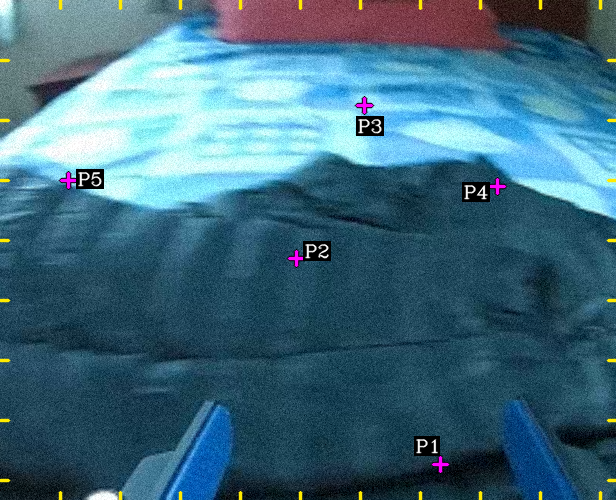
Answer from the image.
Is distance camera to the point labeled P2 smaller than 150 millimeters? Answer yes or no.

no

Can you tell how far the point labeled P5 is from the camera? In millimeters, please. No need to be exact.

519 millimeters, roughly.

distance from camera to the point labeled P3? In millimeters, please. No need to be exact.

Roughly 707 millimeters.

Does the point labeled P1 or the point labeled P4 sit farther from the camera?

The point labeled P4 is more distant.

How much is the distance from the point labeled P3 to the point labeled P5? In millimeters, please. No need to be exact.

Roughly 444 millimeters.

